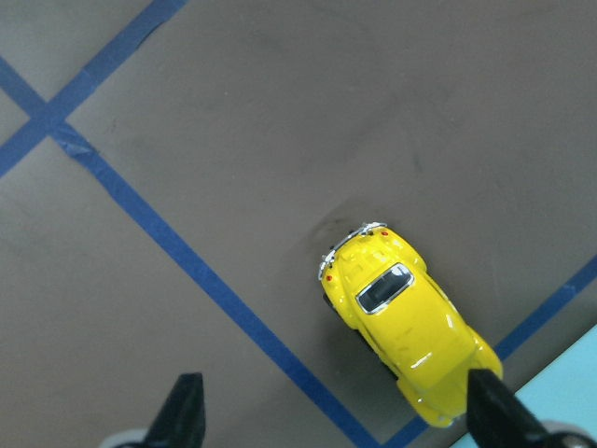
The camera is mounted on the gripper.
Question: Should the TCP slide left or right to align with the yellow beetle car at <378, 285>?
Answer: right

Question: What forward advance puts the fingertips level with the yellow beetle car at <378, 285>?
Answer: ~3.4 centimeters

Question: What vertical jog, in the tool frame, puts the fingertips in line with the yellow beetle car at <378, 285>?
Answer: up: 2.9 centimeters

